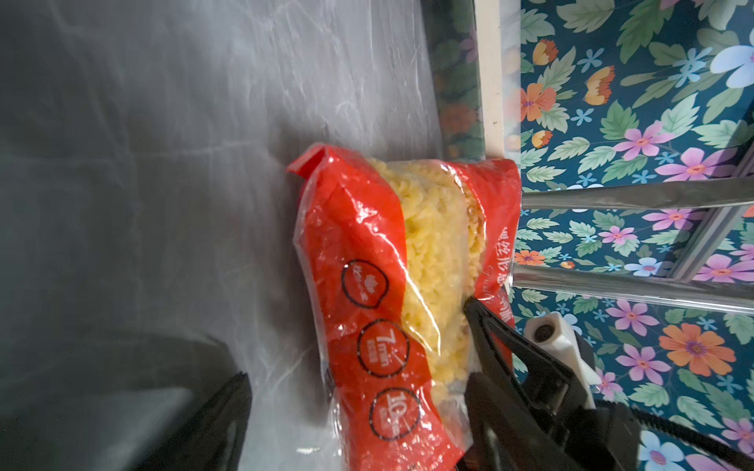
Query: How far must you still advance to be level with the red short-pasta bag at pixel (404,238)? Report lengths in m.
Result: about 0.045 m
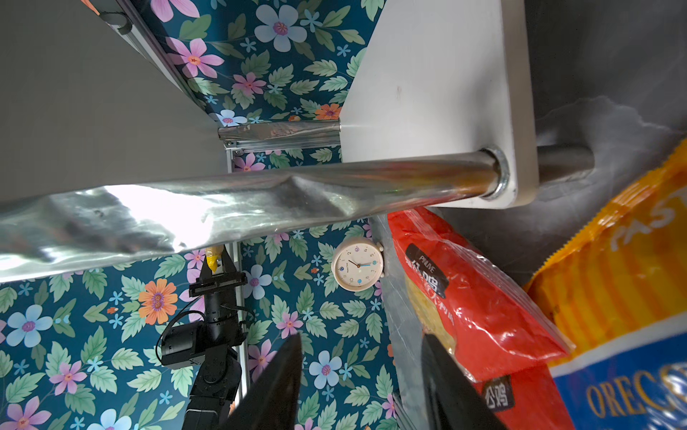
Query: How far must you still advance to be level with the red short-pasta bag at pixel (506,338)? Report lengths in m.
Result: about 0.043 m
